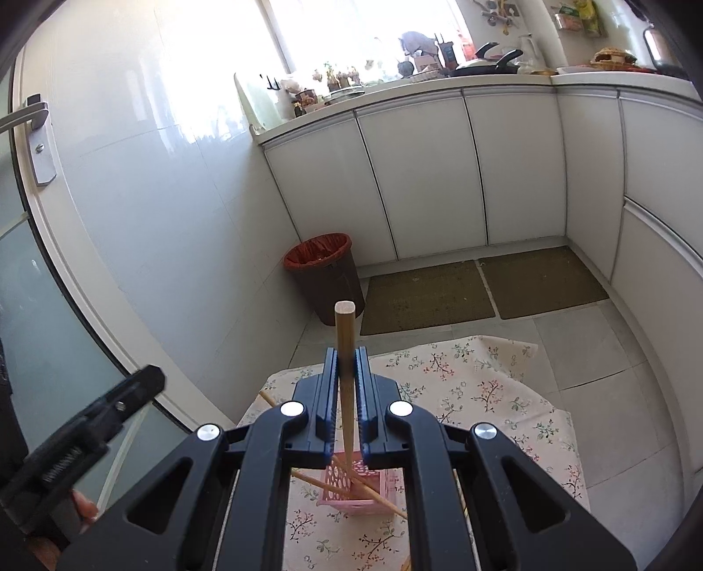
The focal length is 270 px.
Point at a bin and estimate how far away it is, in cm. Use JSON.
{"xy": [323, 268], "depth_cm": 90.2}
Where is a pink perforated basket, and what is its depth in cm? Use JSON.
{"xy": [382, 480], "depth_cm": 24.4}
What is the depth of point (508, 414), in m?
0.331
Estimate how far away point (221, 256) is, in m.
0.713
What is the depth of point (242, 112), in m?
0.829
